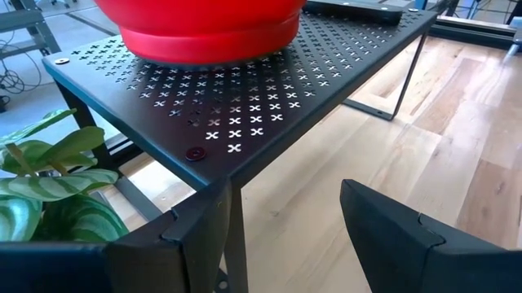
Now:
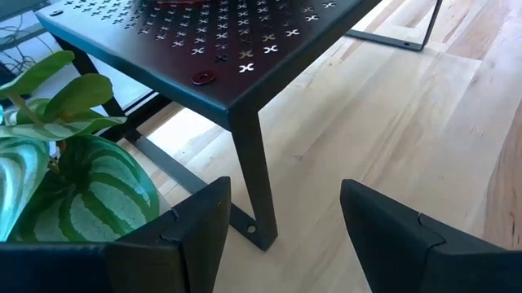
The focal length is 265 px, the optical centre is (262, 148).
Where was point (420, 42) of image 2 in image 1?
[391, 112]
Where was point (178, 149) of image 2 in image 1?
[158, 193]
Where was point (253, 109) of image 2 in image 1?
[237, 187]
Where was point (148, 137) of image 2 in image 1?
[130, 178]
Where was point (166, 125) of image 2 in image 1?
[150, 167]
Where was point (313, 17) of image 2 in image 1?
[296, 104]
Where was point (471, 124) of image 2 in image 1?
[432, 194]
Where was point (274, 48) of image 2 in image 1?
[260, 131]
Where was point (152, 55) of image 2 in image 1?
[150, 122]
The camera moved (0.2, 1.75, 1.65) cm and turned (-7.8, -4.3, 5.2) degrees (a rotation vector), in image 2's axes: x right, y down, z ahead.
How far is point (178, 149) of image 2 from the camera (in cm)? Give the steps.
Same point in image 1: (158, 193)
Lens distortion: small
Without the rotation = (158, 193) rotated by (7.8, 4.3, -5.2) degrees = (184, 164)
Disparity in y = 164 - 149 = 15 px
Pixels from centre = 164 - 148 = 16 px
Depth = (focal length * move down - pixels from centre * move ahead) / disparity = (265 * 1.75 - 16 * 1.65) / 15 = (463.75 - 26.4) / 15 = 437.35 / 15 = 29.2 cm
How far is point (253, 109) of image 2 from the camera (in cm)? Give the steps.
Same point in image 1: (237, 187)
Lens distortion: small
Without the rotation = (237, 187) rotated by (7.8, 4.3, -5.2) degrees = (259, 152)
Disparity in y = 152 - 109 = 43 px
Pixels from centre = 152 - 148 = 4 px
Depth = (focal length * move down - pixels from centre * move ahead) / disparity = (265 * 1.75 - 4 * 1.65) / 43 = (463.75 - 6.6) / 43 = 457.15 / 43 = 10.6 cm
